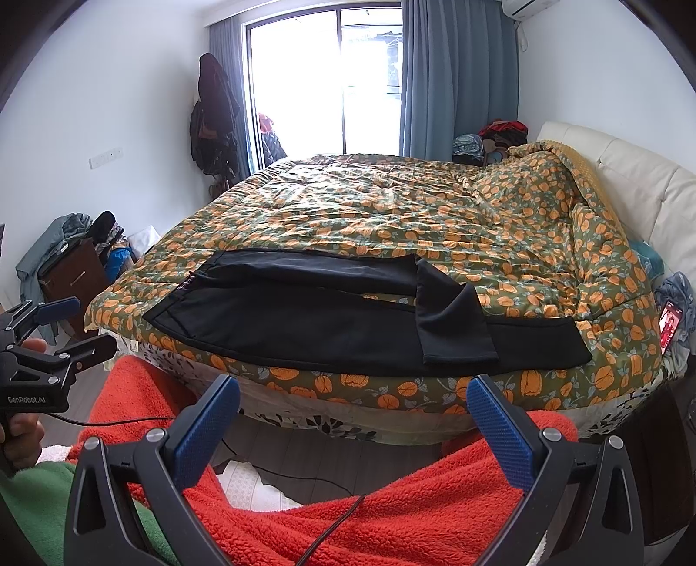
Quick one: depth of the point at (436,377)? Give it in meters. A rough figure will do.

0.41 meters

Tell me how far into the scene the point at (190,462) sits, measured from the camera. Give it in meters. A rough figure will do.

0.06 meters

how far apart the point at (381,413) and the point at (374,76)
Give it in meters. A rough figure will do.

3.34 meters

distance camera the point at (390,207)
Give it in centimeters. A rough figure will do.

101 centimeters

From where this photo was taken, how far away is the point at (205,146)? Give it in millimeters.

2182 millimeters

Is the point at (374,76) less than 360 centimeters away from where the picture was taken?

yep

